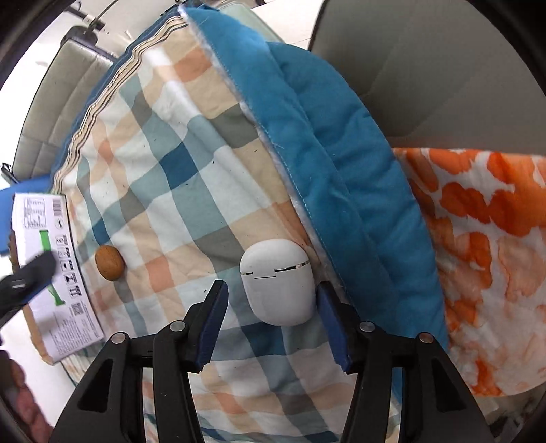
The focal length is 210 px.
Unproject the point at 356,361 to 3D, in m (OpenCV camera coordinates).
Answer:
(0.030, 0.046, 0.059)

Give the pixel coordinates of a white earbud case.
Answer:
(276, 286)

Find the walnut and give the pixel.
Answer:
[108,263]

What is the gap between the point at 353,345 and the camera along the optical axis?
67 millimetres

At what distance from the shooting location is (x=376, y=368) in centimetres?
5.2

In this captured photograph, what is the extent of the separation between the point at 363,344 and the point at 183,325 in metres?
0.07

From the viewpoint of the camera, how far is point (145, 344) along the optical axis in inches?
2.59

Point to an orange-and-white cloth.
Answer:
[478, 256]

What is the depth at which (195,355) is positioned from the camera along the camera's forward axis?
0.06 meters

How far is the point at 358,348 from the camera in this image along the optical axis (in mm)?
65

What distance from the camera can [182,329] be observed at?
2.84 inches

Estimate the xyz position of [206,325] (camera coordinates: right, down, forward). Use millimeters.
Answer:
(-27, 40, 79)

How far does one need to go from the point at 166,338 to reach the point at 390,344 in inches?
3.38

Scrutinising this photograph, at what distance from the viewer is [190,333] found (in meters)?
0.07

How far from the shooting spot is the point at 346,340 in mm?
69

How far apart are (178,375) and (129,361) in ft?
0.07

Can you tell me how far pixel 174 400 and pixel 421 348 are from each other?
0.09 metres
